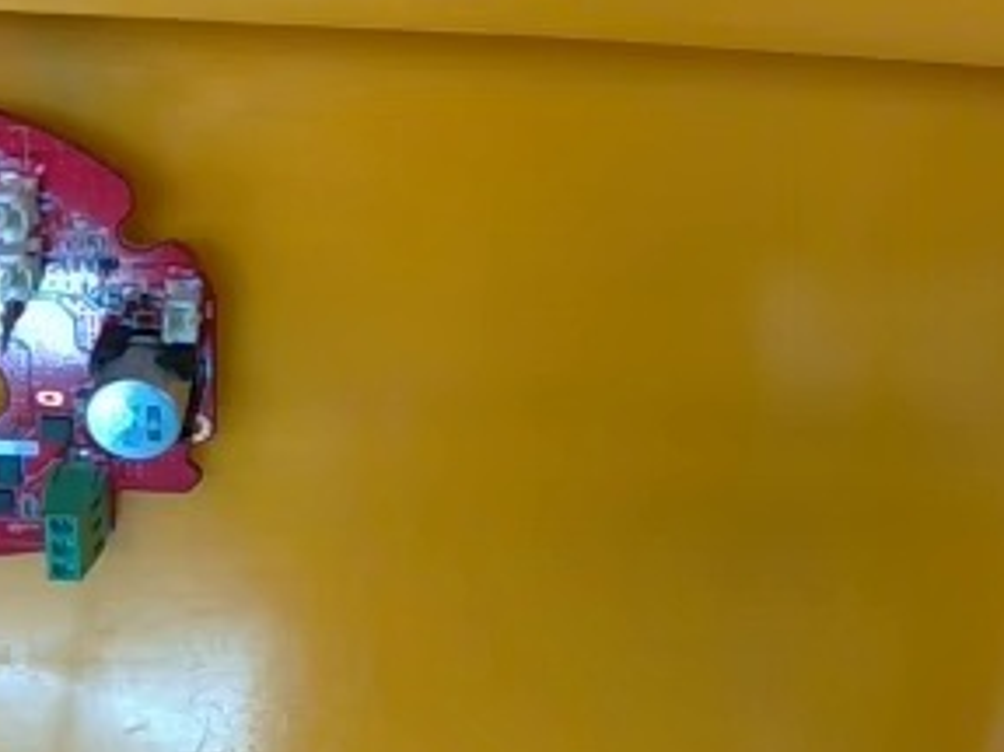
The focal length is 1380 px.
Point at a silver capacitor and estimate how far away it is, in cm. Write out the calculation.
Position in the image: (134, 400)
Edge pixels: (121, 455), (159, 350)
Apparent size = √((159 - 121)² + (455 - 350)²) = 112 px
True size ≈ 1.8 cm
Distance = focal length × true size / apparent size = 1380 × 1.8 / 112 = 22.2 cm
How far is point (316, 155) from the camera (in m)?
0.233
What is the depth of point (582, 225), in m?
0.240
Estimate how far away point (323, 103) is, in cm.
23.0
